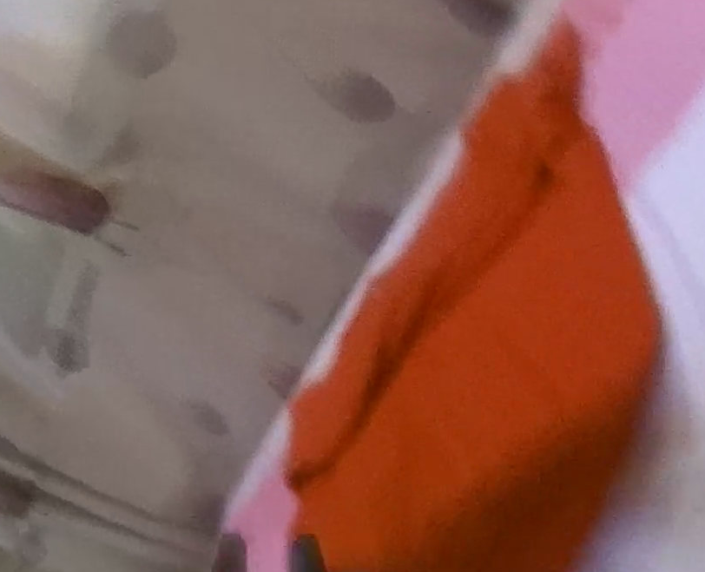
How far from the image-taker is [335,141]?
676 millimetres

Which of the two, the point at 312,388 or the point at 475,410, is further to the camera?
the point at 312,388

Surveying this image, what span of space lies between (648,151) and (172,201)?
22.07 inches

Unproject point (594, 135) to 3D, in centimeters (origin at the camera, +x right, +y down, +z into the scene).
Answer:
(12.7, -8.1, 31.9)

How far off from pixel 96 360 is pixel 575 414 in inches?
30.57

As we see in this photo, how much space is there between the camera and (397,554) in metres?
0.314

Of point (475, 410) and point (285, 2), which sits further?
point (285, 2)

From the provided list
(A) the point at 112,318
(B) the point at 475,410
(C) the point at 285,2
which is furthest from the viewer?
(A) the point at 112,318

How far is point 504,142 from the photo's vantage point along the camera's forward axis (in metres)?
0.438

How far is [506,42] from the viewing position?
1.930 ft

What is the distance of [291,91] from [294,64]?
0.030 metres

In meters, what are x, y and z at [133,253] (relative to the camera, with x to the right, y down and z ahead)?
(-0.267, -0.044, 0.767)

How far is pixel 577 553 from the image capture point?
0.624 feet

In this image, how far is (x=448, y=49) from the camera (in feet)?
2.001

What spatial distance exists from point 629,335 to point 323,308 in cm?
57.9

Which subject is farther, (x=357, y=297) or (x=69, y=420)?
(x=69, y=420)

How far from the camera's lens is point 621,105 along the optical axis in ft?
1.010

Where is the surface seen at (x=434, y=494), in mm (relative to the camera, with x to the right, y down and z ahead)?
(43, 102, 309)

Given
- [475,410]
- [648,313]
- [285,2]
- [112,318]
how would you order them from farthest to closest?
[112,318], [285,2], [475,410], [648,313]

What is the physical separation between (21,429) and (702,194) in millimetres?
936

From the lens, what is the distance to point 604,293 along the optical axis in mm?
248

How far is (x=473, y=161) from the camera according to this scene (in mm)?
511

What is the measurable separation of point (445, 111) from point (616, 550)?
0.536 m
